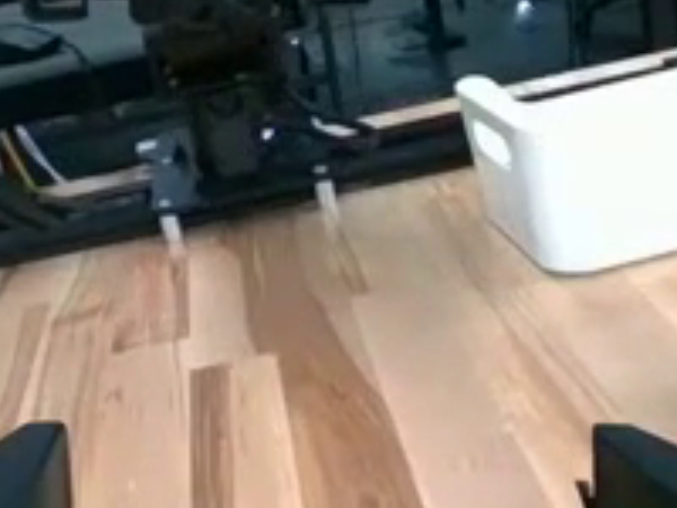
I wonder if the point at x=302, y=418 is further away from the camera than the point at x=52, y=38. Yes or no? No.
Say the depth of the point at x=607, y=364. It's about 49 centimeters away.
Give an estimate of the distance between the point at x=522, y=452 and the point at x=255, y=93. It comes to 39 centimeters.
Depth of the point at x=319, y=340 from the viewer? Its depth is about 56 centimeters.
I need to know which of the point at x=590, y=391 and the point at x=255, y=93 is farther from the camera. The farther one is the point at x=255, y=93.
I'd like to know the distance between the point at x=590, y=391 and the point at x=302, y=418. That's roughly 12 centimeters.
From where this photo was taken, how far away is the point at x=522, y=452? Its depth is about 44 centimeters.
